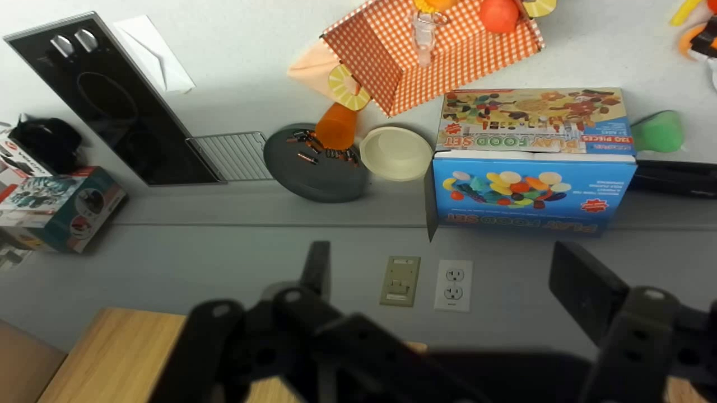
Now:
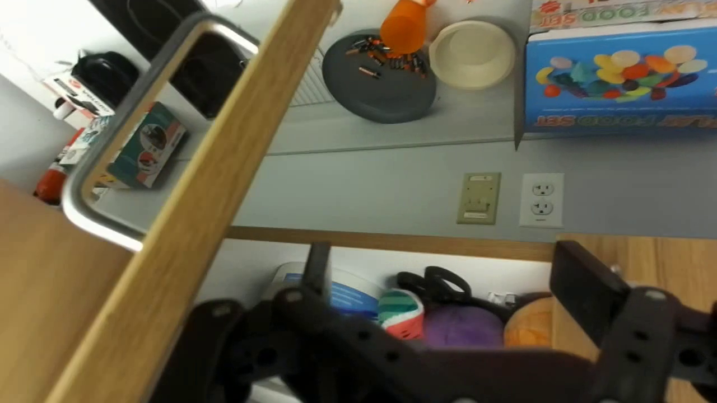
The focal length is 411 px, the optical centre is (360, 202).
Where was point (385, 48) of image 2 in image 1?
[321, 141]
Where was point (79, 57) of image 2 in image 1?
[20, 121]
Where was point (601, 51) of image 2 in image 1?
[491, 170]
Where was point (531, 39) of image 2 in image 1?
[436, 155]
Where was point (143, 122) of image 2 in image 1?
[80, 187]
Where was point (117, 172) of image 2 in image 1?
[46, 237]
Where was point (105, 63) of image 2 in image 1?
[46, 128]
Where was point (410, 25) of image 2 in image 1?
[340, 128]
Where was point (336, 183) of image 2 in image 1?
[271, 258]
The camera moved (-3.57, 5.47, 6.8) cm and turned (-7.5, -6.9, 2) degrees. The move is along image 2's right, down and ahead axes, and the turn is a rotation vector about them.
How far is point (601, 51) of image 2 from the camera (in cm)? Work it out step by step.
Same point in image 1: (491, 170)
Lens distortion: small
With the camera's turn undone = (491, 170) rotated by (7.5, 6.9, -2) degrees = (549, 106)
Shift in y = 106 − 51 = 55 px
Pixels from centre = 106 − 202 = -96 px
Depth = (focal length × move down − pixels from centre × move ahead) ÷ shift = (411 × 5.47 − (-96) × 6.8) ÷ 55 = (2248.17 − (-652.8)) ÷ 55 = 2900.97 ÷ 55 = 52.7 cm
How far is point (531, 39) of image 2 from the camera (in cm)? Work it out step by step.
Same point in image 1: (436, 155)
Lens distortion: small
With the camera's turn undone = (436, 155) rotated by (7.5, 6.9, -2) degrees = (489, 93)
Shift in y = 93 − 39 = 54 px
Pixels from centre = 93 − 202 = -109 px
Depth = (focal length × move down − pixels from centre × move ahead) ÷ shift = (411 × 5.47 − (-109) × 6.8) ÷ 54 = (2248.17 − (-741.2)) ÷ 54 = 2989.37 ÷ 54 = 55.4 cm
